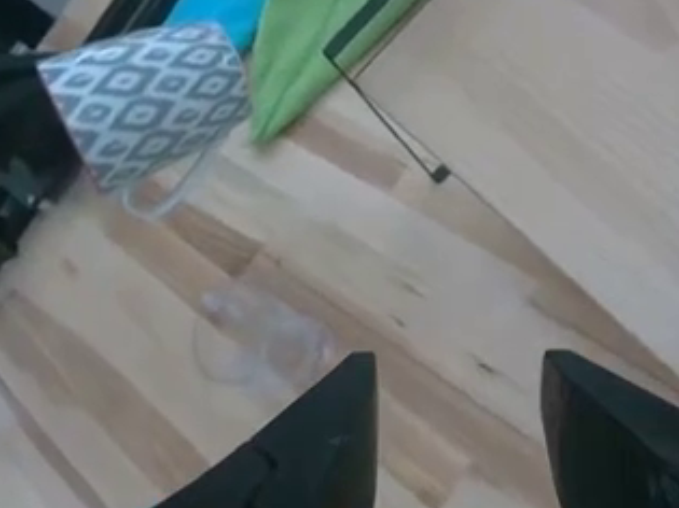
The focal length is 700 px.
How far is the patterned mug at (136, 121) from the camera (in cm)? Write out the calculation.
Actual size ≈ 10.1 cm
Edge pixels: (80, 150), (242, 69)
Size in the image = √((242 − 80)² + (150 − 69)²) = 181 px
Distance = focal length × actual size / size in the image = 700 × 10.1 / 181 = 39.1 cm
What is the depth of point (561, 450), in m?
0.097
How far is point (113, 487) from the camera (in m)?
0.605
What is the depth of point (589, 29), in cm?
37.9
